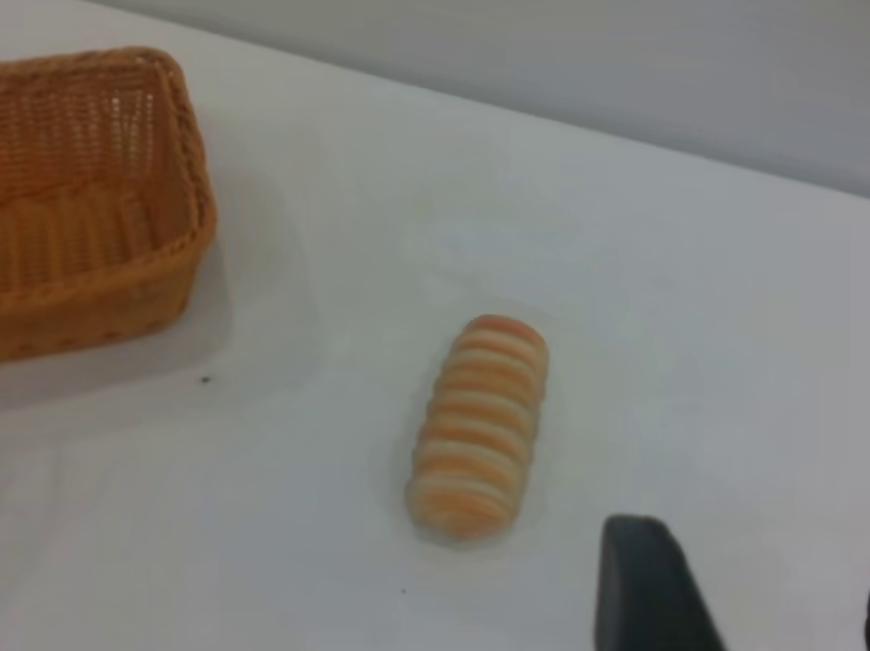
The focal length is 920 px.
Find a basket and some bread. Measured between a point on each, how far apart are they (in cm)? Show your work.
Basket: pixel (58, 193), depth ≈ 62.5 cm
Bread: pixel (480, 422), depth ≈ 50.7 cm
Difference in the image plane ≈ 31.1 cm
Depth difference = 62.5 − 50.7 = 11.8 cm
Distance = √(difference in the image plane² + depth difference²) = √(31.1² + 11.8²) = 33.3 cm
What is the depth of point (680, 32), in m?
0.676
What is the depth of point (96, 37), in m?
0.768
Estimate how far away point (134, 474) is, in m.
0.515
